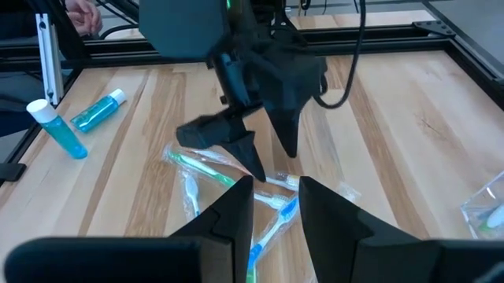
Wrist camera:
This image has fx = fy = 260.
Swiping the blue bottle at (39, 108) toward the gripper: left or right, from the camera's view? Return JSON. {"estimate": "right"}
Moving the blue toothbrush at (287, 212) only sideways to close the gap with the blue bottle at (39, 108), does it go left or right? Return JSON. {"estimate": "left"}
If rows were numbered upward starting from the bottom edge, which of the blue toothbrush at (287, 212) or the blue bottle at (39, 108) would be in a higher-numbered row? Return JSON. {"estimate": "the blue bottle"}
